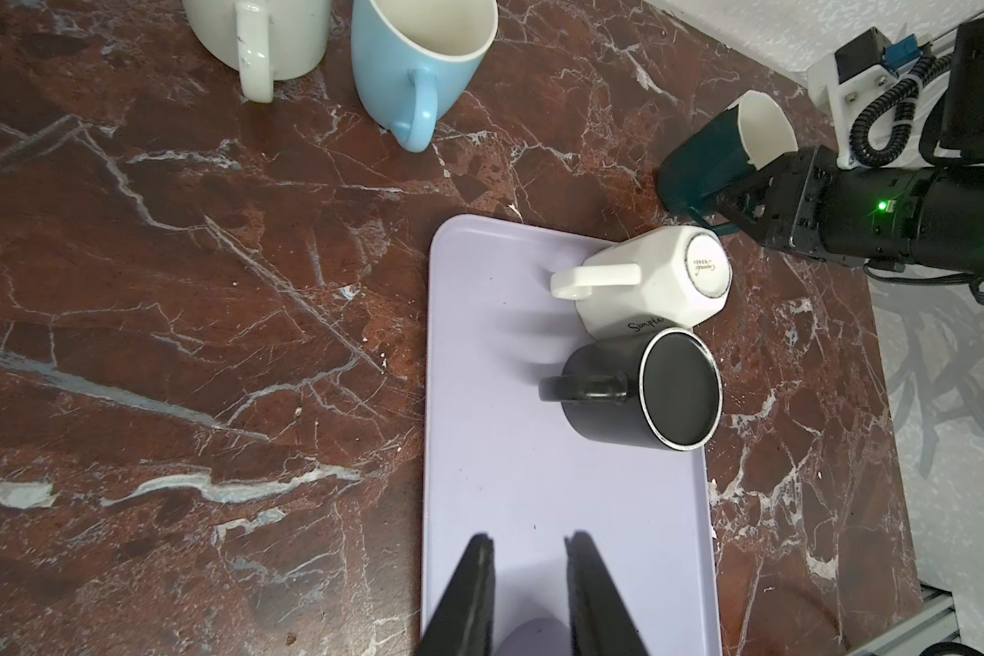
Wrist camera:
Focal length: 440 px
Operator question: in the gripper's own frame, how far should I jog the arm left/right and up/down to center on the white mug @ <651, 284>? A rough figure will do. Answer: 90 millimeters to the right, 37 millimeters down.
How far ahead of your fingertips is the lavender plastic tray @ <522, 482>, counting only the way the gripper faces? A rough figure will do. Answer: 184 millimeters.
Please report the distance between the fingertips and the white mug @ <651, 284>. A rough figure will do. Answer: 246 millimeters.
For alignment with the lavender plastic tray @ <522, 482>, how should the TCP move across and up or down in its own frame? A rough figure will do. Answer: 4 millimeters to the left, 175 millimeters down.
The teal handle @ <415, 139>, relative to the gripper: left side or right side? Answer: Left.
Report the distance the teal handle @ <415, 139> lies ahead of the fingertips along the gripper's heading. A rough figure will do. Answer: 218 millimeters.
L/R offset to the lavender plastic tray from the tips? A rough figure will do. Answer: 4 millimeters to the left.
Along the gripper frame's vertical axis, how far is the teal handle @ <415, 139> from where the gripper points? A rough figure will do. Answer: 57 millimeters up.
